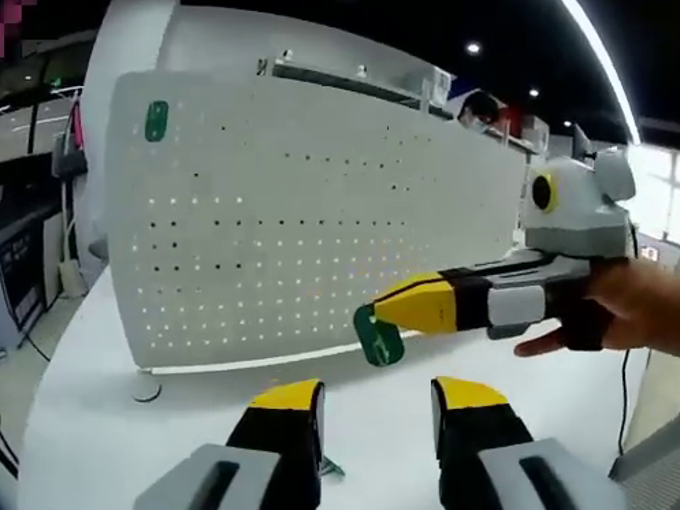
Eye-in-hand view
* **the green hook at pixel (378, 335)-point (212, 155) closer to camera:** the green hook at pixel (378, 335)
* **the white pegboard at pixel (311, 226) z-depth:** 35.6 centimeters
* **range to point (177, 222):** 28.5 centimeters
